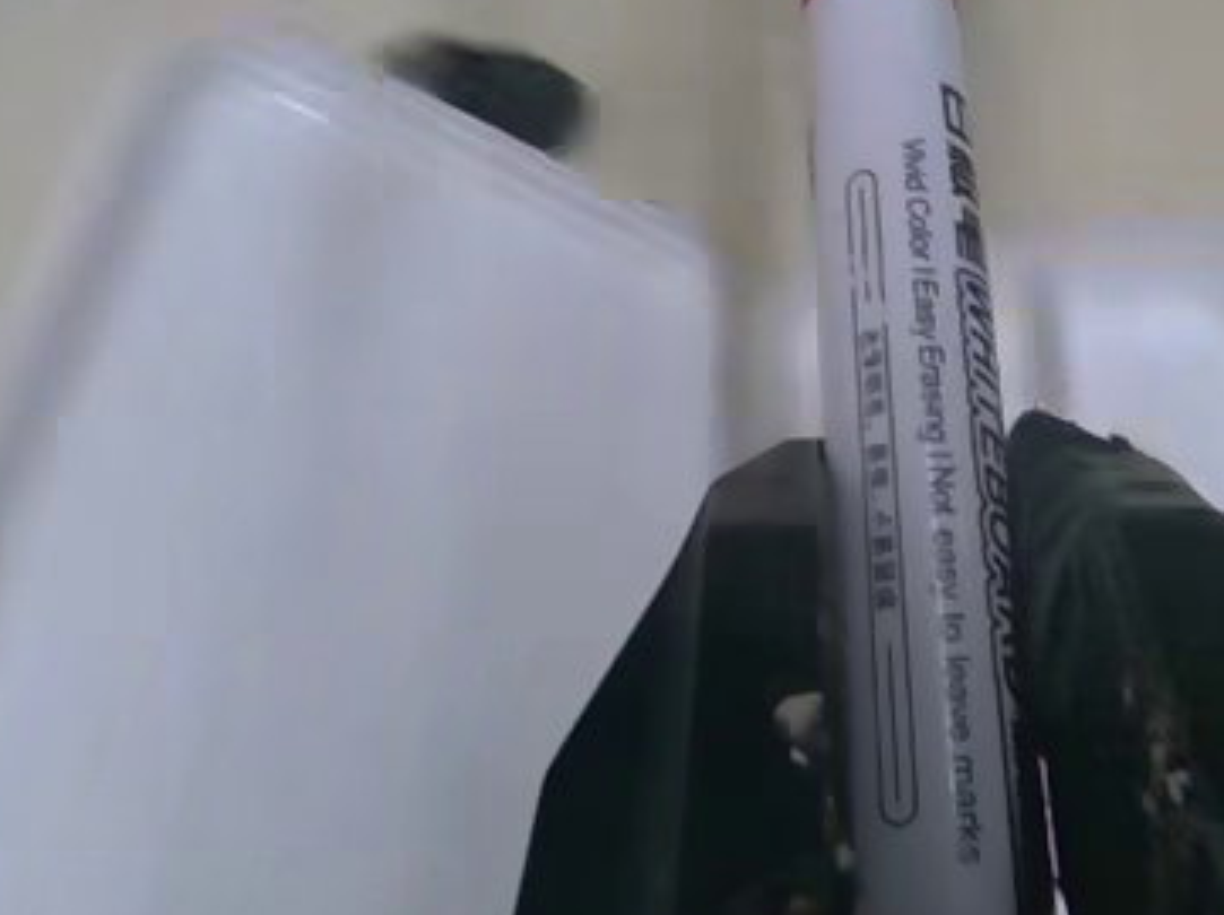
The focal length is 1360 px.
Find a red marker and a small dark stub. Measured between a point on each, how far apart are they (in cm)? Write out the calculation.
Red marker: at (903, 428), depth: about 8.9 cm
Small dark stub: at (483, 79), depth: about 25.3 cm
Offset in the image plane: about 9.0 cm
Depth offset = 25.3 - 8.9 = 16.4 cm
Distance = sqrt(offset in the image plane^2 + depth offset^2) = sqrt(9.0^2 + 16.4^2) = 18.7 cm
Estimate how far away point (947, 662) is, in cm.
8.1
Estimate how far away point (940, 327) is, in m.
0.093
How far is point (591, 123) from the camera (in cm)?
25.8
